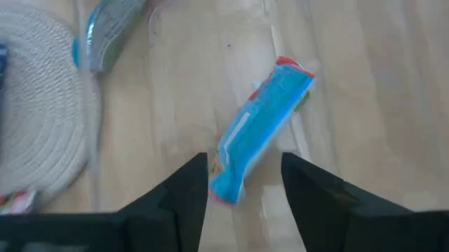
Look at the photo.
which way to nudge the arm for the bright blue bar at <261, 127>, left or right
The answer is right.

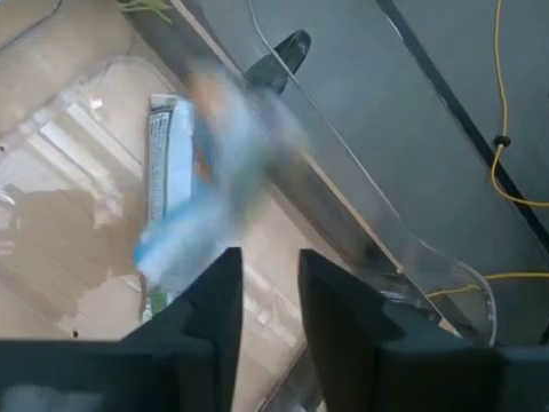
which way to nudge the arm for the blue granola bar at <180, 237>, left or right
The answer is left.

